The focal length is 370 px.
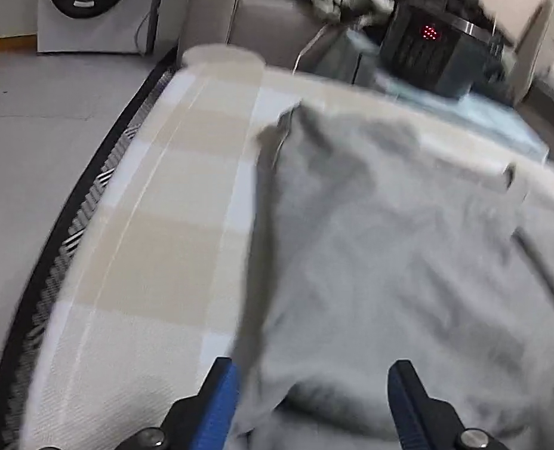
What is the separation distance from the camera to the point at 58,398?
0.138 m

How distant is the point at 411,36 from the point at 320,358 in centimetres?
96.7

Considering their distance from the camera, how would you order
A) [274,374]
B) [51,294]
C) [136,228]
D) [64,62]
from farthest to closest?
1. [64,62]
2. [51,294]
3. [136,228]
4. [274,374]

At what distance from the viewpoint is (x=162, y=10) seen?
4.915 feet

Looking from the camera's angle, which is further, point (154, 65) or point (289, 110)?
point (154, 65)

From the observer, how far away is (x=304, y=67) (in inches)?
59.08

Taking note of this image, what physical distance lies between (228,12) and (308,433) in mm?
1613

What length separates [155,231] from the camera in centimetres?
22.7

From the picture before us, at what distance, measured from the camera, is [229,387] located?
0.341 feet

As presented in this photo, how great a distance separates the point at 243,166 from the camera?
0.296m

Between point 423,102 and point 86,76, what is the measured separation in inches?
56.91

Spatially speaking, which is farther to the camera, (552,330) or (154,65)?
(154,65)

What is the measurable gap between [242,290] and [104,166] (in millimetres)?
1001

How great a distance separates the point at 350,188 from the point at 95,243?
0.592ft

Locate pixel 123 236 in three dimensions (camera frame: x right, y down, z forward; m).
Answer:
(-0.097, 0.005, 0.218)

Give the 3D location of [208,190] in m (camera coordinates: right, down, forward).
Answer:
(-0.050, -0.026, 0.266)

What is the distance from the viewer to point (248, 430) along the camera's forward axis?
141mm

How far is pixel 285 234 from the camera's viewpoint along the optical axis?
0.747ft

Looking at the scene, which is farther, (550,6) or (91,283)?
(550,6)

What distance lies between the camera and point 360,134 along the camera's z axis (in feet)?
1.218

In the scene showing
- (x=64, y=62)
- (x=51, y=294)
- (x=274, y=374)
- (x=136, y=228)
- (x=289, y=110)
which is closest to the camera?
(x=274, y=374)

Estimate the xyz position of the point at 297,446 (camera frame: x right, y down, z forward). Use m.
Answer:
(0.007, 0.095, 0.139)

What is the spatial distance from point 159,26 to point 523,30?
2470 mm
